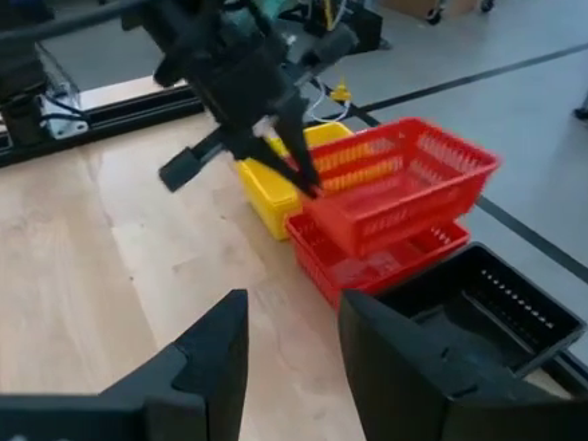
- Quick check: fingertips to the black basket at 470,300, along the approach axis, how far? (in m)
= 0.278
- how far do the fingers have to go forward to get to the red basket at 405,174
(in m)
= 0.374
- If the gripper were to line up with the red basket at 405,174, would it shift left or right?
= right
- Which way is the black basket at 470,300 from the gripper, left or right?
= right
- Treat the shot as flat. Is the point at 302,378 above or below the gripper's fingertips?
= below
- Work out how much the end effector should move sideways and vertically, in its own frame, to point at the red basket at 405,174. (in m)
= 0.158 to the right / 0.053 down
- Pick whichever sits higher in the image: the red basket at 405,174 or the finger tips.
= the red basket at 405,174
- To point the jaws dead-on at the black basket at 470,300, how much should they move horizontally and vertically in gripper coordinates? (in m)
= 0.204 to the right / 0.155 down
